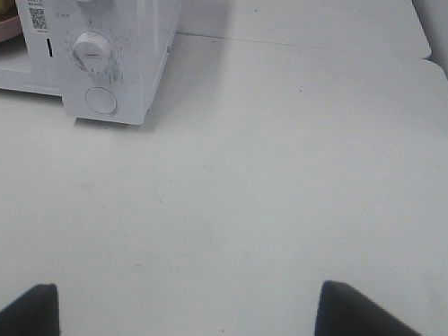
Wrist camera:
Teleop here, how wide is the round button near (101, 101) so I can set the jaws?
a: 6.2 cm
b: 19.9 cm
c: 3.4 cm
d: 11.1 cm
c
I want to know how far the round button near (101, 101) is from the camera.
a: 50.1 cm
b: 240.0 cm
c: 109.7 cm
a
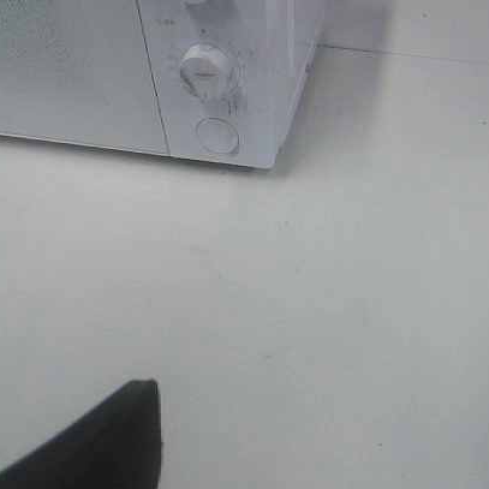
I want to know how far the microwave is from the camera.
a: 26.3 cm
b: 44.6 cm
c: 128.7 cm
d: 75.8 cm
b
